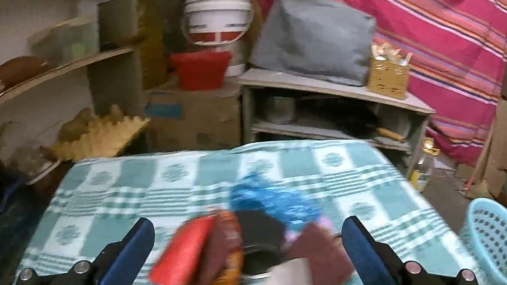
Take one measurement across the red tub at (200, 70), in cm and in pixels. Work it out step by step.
Physical size ≈ 18.5 cm
Edge pixels: (176, 74), (228, 67)
Size in the image = sqrt((228 - 176)^2 + (74 - 67)^2) = 52 px
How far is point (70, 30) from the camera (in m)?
0.395
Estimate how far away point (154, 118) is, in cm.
77.8
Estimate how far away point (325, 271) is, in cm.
20.0
